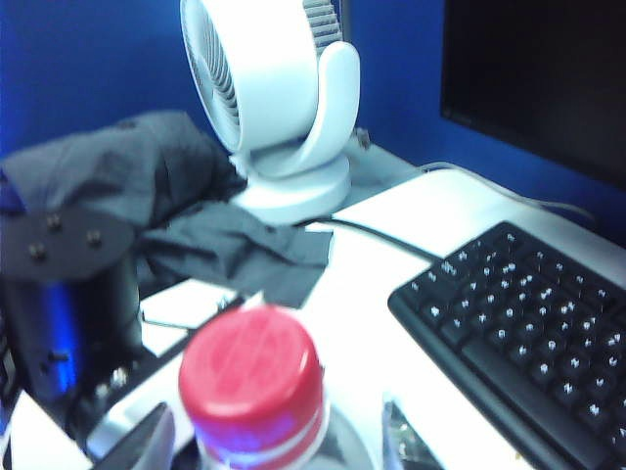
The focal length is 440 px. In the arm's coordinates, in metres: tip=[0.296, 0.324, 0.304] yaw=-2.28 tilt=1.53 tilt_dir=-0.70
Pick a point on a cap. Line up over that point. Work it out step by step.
Cap: pixel (252, 381)
Where the gripper would land: (277, 406)
Offset right in the picture ≈ -0.003 m
Offset up in the picture ≈ -0.004 m
Picture right, in the arm's axes = (cos(yaw), sin(yaw)) = (cos(-2.28), sin(-2.28)) = (-0.651, -0.759)
Picture up, in the arm's axes = (-sin(yaw), cos(yaw)) = (0.759, -0.651)
Move = offset right × picture right + offset up × picture up = -0.003 × (-0.651, -0.759) + (-0.004) × (0.759, -0.651) = (-0.001, 0.005) m
Target = tip + move = (0.296, 0.324) + (-0.001, 0.005) = (0.295, 0.329) m
Length of the move = √((-0.001)² + 0.005²) = 0.005 m
Already lined up (within 0.02 m)? 0.005 < 0.02, so yes
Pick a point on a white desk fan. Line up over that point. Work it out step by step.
White desk fan: pixel (273, 109)
Where the gripper would land: (277, 406)
Offset right in the picture ≈ -0.059 m
Offset up in the picture ≈ 0.425 m
Picture right, in the arm's axes = (cos(yaw), sin(yaw)) = (cos(-2.28), sin(-2.28)) = (-0.651, -0.759)
Picture up, in the arm's axes = (-sin(yaw), cos(yaw)) = (0.759, -0.651)
Move = offset right × picture right + offset up × picture up = -0.059 × (-0.651, -0.759) + 0.425 × (0.759, -0.651) = (0.361, -0.232) m
Target = tip + move = (0.296, 0.324) + (0.361, -0.232) = (0.657, 0.092) m
Length of the move = √(0.361² + (-0.232)²) = 0.429 m
Already lined up (within 0.02 m)? 0.429 ≥ 0.02, so no
